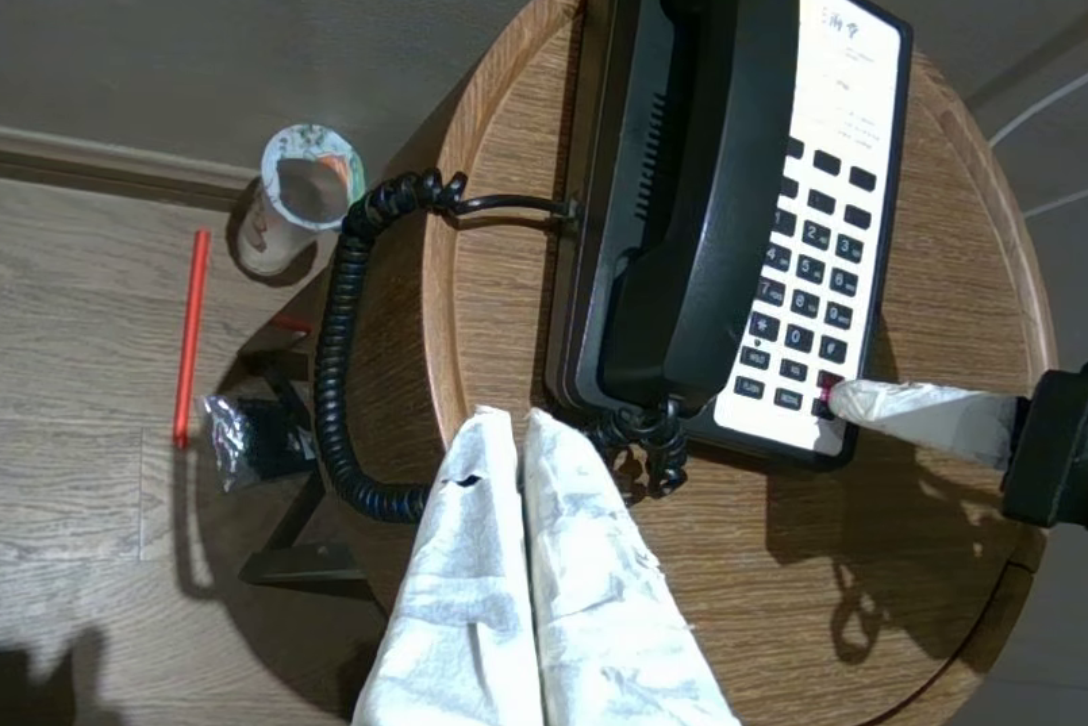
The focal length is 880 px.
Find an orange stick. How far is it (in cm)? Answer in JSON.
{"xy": [199, 246], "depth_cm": 91.8}
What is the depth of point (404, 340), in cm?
34.5
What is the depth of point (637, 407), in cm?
33.5
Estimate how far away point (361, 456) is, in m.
0.39
